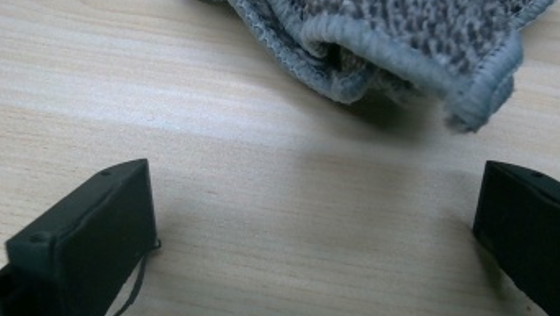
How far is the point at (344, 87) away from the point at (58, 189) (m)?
I'd say 0.089 m.
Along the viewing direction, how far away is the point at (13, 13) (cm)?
Roughly 13.9 cm from the viewpoint.
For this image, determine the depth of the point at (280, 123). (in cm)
Its depth is about 11.7 cm.
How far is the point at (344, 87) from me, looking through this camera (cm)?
About 7.7 cm from the camera.
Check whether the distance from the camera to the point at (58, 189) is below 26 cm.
Yes.
